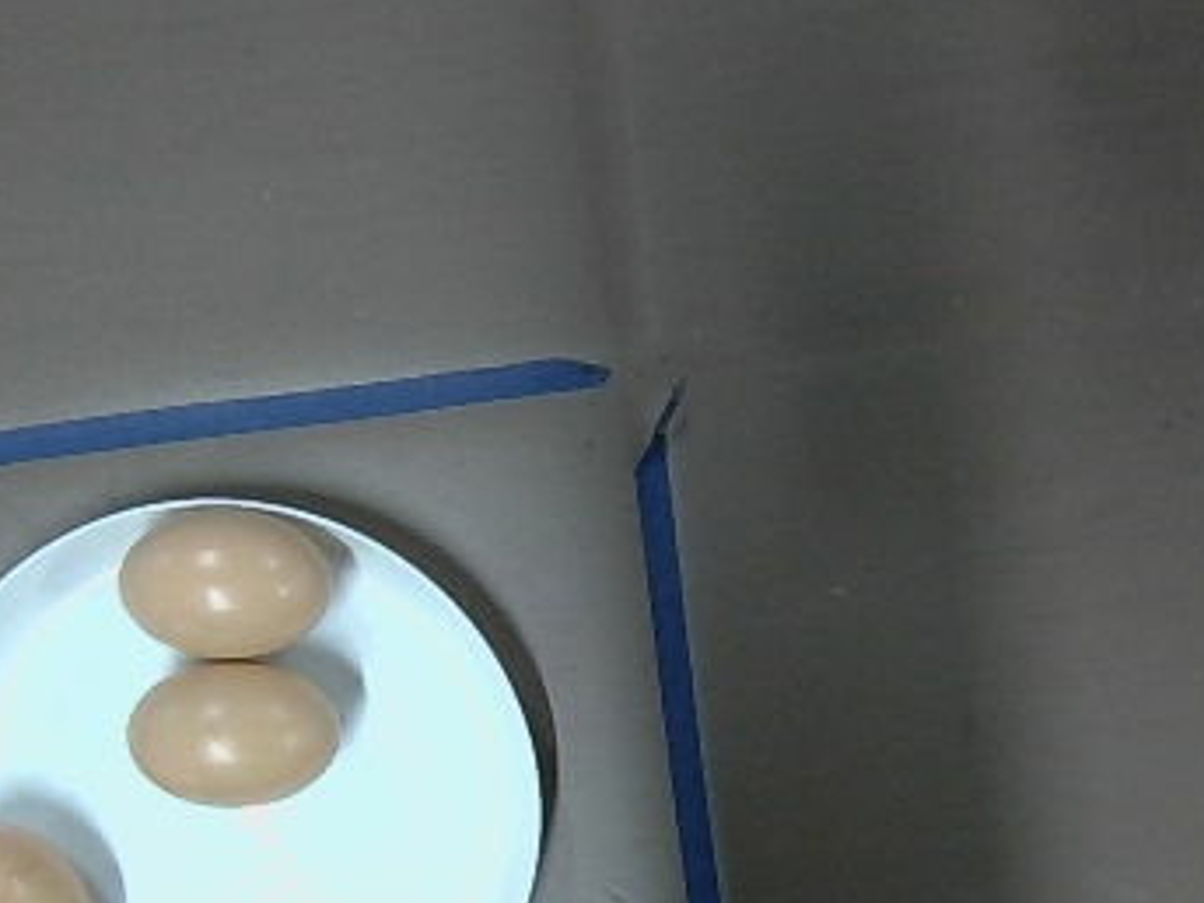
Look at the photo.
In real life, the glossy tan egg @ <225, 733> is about fifty-six millimetres long.
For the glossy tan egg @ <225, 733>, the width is thirty-eight millimetres.
